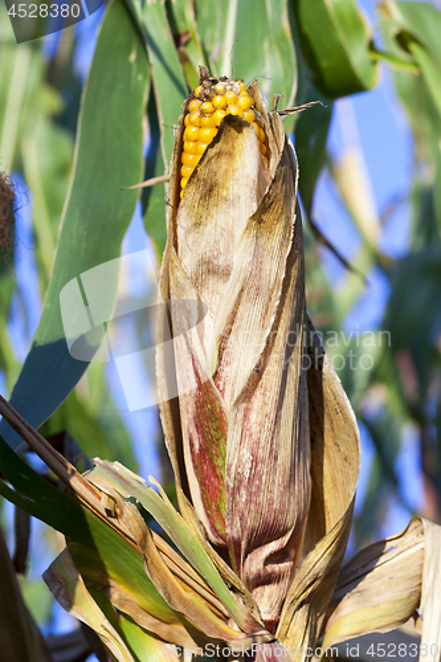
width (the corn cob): 5 cm
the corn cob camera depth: 31 cm
